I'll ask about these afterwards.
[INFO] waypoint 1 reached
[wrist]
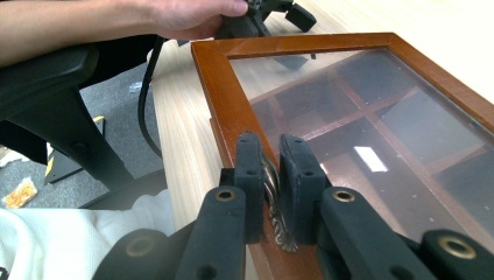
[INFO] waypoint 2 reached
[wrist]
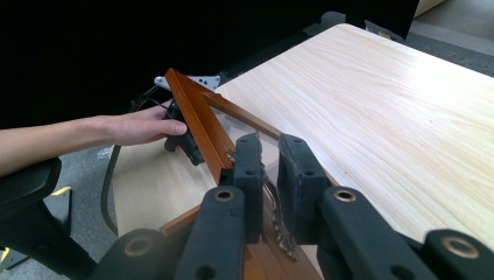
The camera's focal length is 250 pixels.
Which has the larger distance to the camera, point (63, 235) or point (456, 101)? point (63, 235)
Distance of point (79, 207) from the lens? 1.338 m
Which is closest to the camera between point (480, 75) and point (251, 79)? point (480, 75)
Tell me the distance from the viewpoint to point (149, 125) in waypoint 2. 0.357 m
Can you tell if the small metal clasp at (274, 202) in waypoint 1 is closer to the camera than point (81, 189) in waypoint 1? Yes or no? yes
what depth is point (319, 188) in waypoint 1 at 0.078 m
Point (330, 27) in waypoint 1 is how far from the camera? 0.368 m
